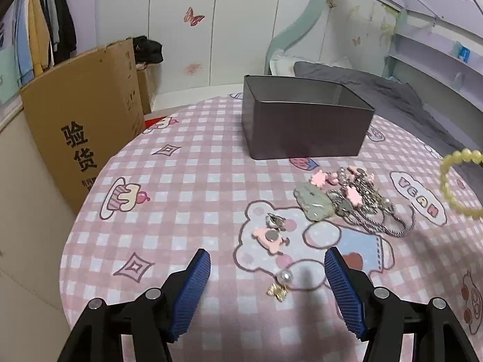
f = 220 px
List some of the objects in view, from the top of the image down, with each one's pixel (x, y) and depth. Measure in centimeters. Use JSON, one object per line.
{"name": "black plastic bag", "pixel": [147, 51], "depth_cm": 74.0}
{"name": "white pillow", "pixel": [281, 64], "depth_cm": 119.0}
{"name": "cardboard box", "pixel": [146, 76], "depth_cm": 80.2}
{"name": "dark gray box", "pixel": [283, 117], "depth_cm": 19.5}
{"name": "pink hair clip", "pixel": [318, 179], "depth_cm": 20.7}
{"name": "pink hair clip", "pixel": [352, 195], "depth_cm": 19.4}
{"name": "silver chain necklace", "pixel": [373, 203], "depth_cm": 20.0}
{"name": "pearl earring", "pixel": [279, 289], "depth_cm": 13.5}

